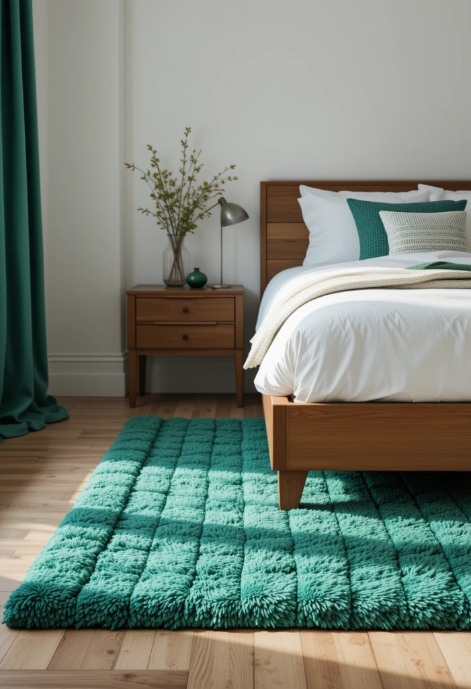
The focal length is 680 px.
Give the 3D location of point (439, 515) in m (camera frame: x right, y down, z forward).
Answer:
(0.58, 0.48, 1.91)

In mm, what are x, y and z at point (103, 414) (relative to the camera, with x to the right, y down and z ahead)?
(-628, 335, 3236)

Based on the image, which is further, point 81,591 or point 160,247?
point 160,247

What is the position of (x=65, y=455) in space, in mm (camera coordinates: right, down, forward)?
(-650, 423, 2594)

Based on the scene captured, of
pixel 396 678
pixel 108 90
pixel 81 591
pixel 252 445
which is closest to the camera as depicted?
pixel 396 678

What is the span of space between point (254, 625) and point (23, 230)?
2.10 meters

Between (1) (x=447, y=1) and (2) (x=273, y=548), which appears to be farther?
(1) (x=447, y=1)

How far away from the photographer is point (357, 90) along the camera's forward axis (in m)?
3.63

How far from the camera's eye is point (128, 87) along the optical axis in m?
3.65

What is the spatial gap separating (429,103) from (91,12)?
1.83 m

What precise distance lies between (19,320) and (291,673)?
2112mm

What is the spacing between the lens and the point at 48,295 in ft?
12.0

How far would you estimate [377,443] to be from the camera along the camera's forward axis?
6.16ft

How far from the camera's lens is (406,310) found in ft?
6.21

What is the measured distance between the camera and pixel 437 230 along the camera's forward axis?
118 inches

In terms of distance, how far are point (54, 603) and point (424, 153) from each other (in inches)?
121

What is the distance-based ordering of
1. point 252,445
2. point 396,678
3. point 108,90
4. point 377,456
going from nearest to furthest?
point 396,678, point 377,456, point 252,445, point 108,90

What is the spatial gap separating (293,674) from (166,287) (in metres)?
2.50

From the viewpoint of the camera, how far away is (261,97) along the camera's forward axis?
11.9 feet

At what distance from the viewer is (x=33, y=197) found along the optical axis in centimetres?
310

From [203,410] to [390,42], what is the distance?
2167 mm

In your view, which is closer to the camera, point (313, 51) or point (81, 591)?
point (81, 591)

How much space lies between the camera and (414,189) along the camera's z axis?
3.63m
